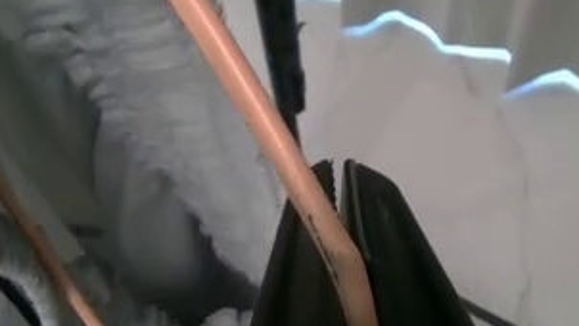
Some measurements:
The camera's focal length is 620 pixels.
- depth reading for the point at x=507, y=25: 1.37 meters
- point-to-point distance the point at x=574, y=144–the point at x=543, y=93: 0.15 meters
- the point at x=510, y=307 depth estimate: 1.12 meters
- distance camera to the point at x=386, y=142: 1.36 meters
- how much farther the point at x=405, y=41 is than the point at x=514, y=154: 0.21 meters
